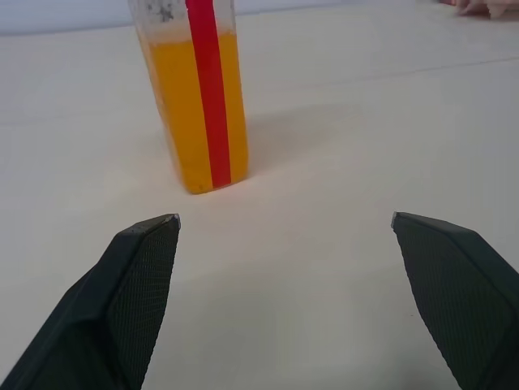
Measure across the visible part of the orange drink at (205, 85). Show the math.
Real span ≈ 4.5 cm
Edges: (156, 99), (239, 76)
Apparent span = √((239 - 156)² + (99 - 76)²) = 86 px
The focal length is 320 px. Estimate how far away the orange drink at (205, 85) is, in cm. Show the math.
Distance from the camera = focal length · real span / apparent span = 320 · 4.5 / 86 = 16.7 cm
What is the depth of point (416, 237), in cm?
9.0
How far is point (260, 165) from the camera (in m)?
0.226
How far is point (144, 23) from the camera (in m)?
0.142
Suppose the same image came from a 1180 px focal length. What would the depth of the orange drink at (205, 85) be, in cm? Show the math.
Distance from the camera = focal length · real span / apparent span = 1180 · 4.5 / 86 = 61.7 cm
